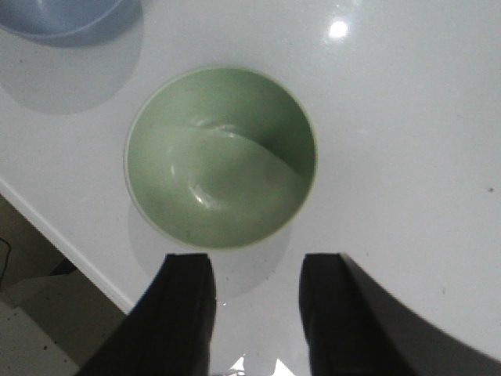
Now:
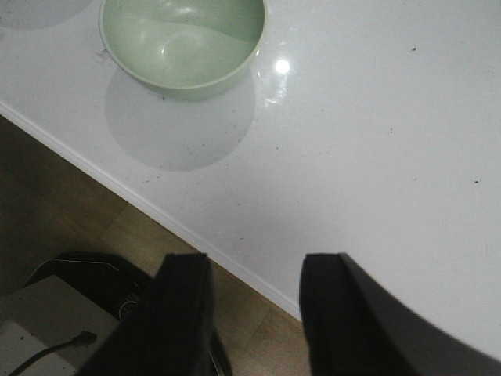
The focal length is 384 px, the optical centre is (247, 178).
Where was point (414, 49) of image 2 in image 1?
[492, 188]
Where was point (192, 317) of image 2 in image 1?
on the gripper
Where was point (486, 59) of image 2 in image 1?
out of view
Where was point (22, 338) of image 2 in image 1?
[46, 347]
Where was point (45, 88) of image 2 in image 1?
[66, 190]
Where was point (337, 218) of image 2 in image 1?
out of view
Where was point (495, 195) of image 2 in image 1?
out of view
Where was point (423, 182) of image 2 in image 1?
hidden
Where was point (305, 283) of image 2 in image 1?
on the gripper
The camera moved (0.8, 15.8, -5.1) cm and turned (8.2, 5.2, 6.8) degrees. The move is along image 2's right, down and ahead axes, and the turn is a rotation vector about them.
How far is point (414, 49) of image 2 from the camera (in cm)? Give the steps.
In image 1: (492, 188)
Lens distortion: small
Without the rotation = (492, 188) rotated by (-8.2, -5.2, -6.8) degrees = (450, 215)
Disparity in y = 215 - 49 = 166 px
Pixels from centre = 215 - 178 = 37 px
Depth = (focal length * move down - pixels from centre * move ahead) / disparity = (384 * 15.8 - 37 * (-5.1)) / 166 = (6067.2 - (-188.7)) / 166 = 6255.9 / 166 = 37.7 cm
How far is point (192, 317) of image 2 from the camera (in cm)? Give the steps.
In image 1: it moves with the camera, so can't triangulate
Depth by eye ≈ 8.2 cm
